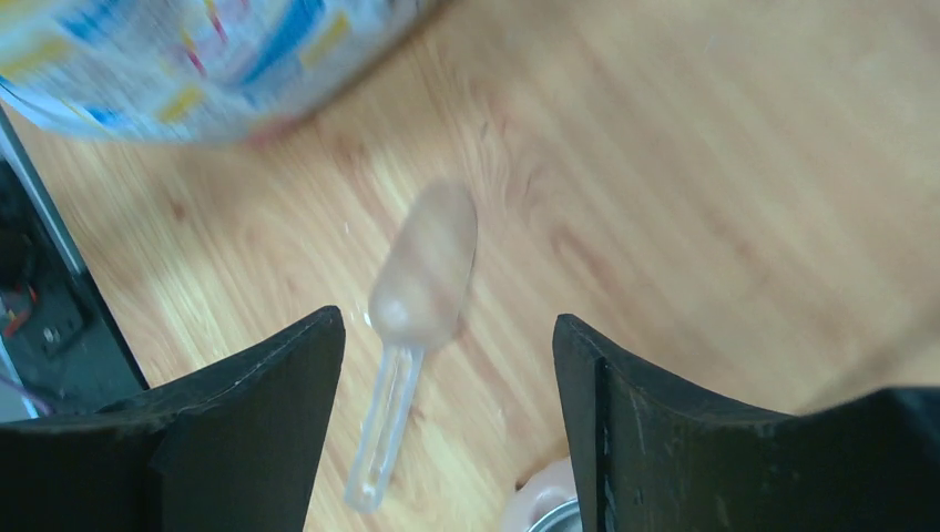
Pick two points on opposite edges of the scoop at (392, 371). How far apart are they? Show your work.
Actual size: about 25.3 cm
Opposite edges: (348, 504), (456, 182)
Apparent size = sqrt((456 - 348)^2 + (504 - 182)^2) = 340 px
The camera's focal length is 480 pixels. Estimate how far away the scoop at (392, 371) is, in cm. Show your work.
Distance from the camera = focal length * actual size / apparent size = 480 * 25.3 / 340 = 35.7 cm
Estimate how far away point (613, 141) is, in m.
0.302
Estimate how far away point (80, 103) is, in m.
0.222
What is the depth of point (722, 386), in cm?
28.5
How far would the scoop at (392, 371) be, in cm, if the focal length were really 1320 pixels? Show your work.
Distance from the camera = focal length * actual size / apparent size = 1320 * 25.3 / 340 = 98.2 cm
